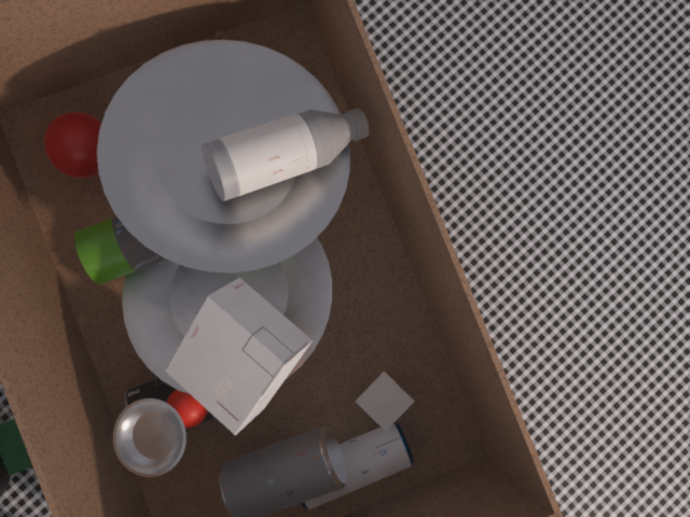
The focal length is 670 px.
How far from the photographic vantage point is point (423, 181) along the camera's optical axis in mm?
591

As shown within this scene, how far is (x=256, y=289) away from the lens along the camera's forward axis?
0.71m

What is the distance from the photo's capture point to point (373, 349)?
0.80m

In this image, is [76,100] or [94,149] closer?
[94,149]

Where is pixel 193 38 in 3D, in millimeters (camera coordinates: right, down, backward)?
(-179, -261, -792)

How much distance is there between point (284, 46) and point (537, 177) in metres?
0.35

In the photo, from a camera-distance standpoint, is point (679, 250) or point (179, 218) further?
point (679, 250)

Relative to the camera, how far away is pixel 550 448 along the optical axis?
0.81 metres

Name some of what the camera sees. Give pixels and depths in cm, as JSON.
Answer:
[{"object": "bottle", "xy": [279, 150], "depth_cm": 61.5}, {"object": "bowl", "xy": [149, 437], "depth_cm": 67.9}, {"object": "can", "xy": [283, 474], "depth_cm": 67.5}, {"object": "box", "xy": [236, 354], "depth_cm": 57.3}]

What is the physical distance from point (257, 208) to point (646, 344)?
507 mm

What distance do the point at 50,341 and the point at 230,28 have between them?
0.42 meters

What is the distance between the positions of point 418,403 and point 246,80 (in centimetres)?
41.8

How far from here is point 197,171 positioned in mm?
664

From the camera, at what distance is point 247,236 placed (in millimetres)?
651

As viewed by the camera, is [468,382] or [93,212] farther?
[93,212]

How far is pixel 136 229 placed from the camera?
0.63 meters

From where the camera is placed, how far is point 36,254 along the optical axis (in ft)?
2.41

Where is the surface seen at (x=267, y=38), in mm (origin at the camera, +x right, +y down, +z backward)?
(-93, -267, -810)
